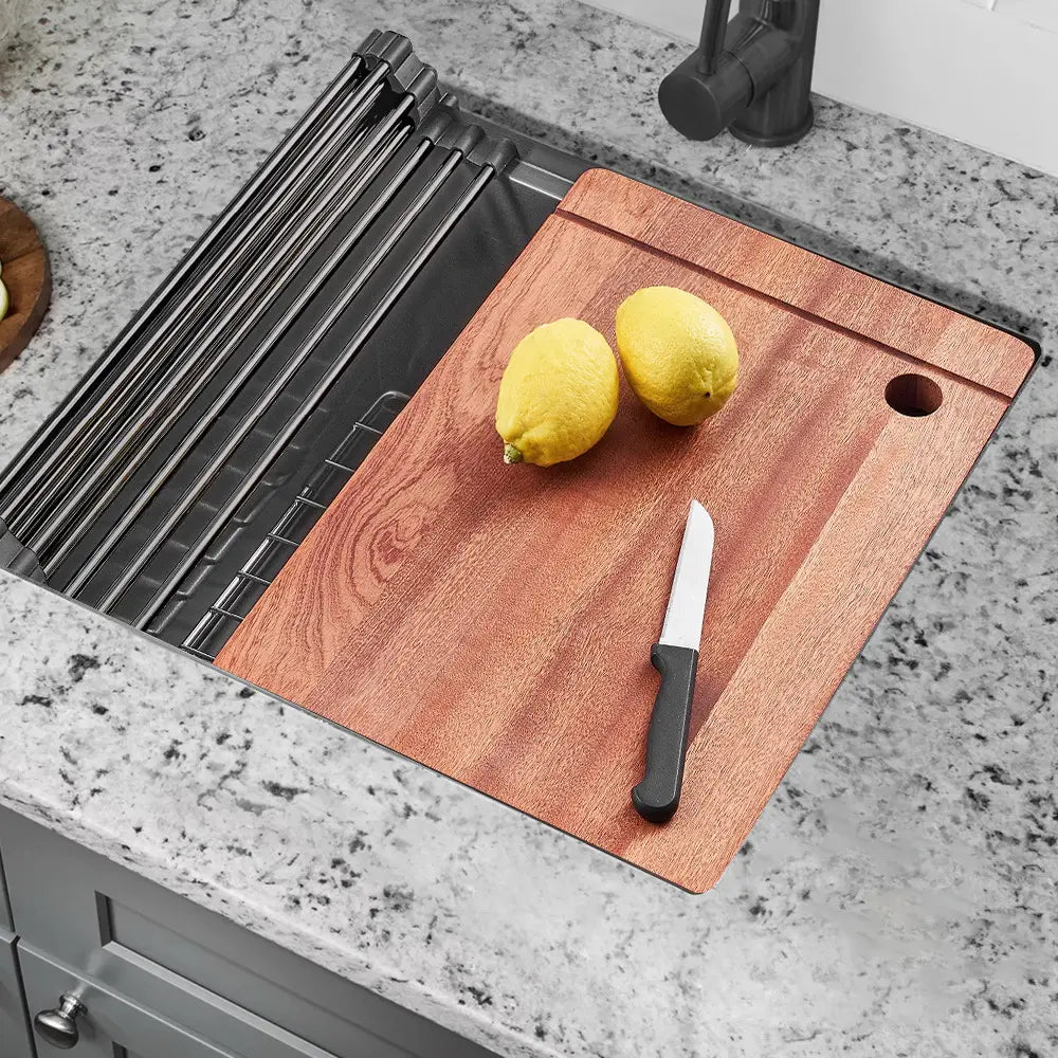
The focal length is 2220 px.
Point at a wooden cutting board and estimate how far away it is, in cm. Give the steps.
Pixel: (591, 539)
Opposite edges: (357, 729), (960, 316)
Span in the image = √((960 − 357)² + (729 − 316)²) = 731 px
Actual span ≈ 45.1 cm
Depth = focal length × actual span / span in the image = 2220 × 45.1 / 731 = 137.0 cm
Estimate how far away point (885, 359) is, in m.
1.441
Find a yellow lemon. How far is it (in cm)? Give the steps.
Pixel: (557, 394)
Opposite edges: (526, 461), (587, 324)
Span in the image = √((587 − 526)² + (461 − 324)²) = 150 px
Actual span ≈ 9.2 cm
Depth = focal length × actual span / span in the image = 2220 × 9.2 / 150 = 136.2 cm
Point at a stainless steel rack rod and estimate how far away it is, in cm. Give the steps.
Pixel: (318, 393)
Opposite edges: (137, 625), (488, 164)
Span in the image = √((488 − 137)² + (625 − 164)²) = 579 px
Actual span ≈ 37.6 cm
Depth = focal length × actual span / span in the image = 2220 × 37.6 / 579 = 144.2 cm
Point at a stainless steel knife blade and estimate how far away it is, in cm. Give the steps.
Pixel: (690, 582)
Opposite edges: (679, 645), (700, 504)
Span in the image = √((700 − 679)² + (645 − 504)²) = 143 px
Actual span ≈ 8.7 cm
Depth = focal length × actual span / span in the image = 2220 × 8.7 / 143 = 135.1 cm
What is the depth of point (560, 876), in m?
1.230
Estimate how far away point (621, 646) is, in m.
1.328
